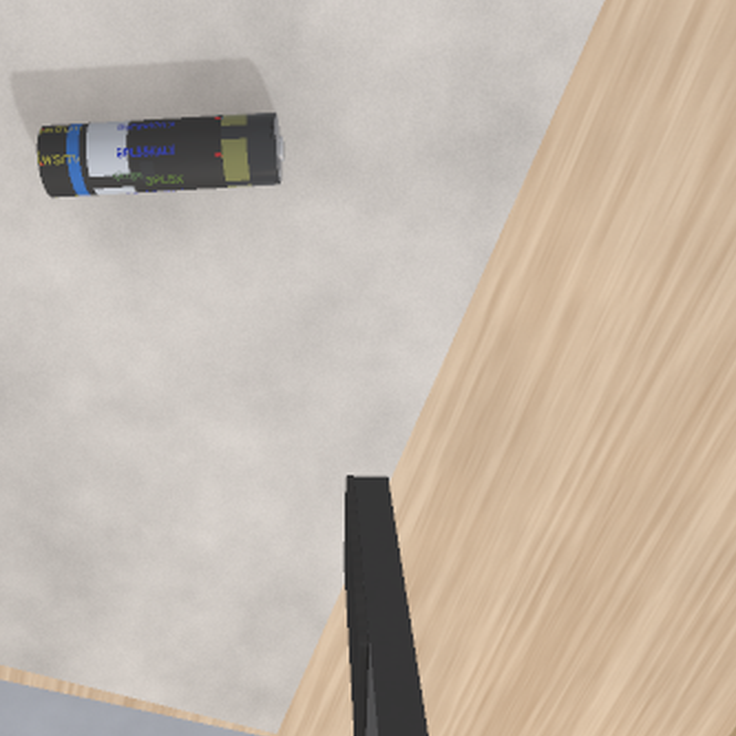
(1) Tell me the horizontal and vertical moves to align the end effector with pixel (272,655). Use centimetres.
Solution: Right: 1.3 centimeters, down: 20.0 centimeters.
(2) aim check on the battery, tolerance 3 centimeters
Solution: Yes.
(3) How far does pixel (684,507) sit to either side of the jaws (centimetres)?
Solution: Right: 16.8 centimeters.
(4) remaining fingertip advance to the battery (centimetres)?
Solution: Around 18.4 centimeters.
